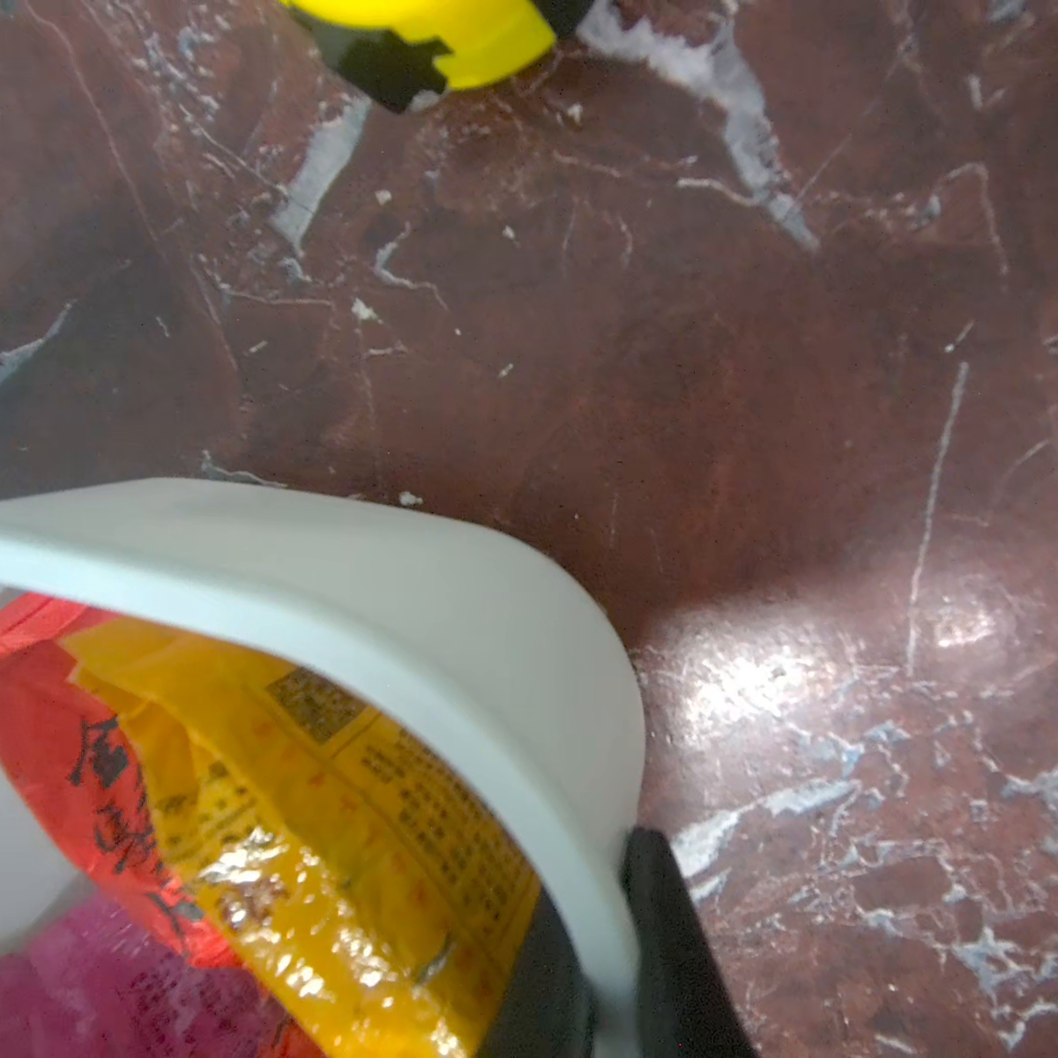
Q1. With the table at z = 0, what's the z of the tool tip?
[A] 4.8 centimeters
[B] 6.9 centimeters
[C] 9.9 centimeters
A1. A

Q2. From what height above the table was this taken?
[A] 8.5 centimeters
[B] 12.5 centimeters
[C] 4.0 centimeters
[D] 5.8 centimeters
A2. B

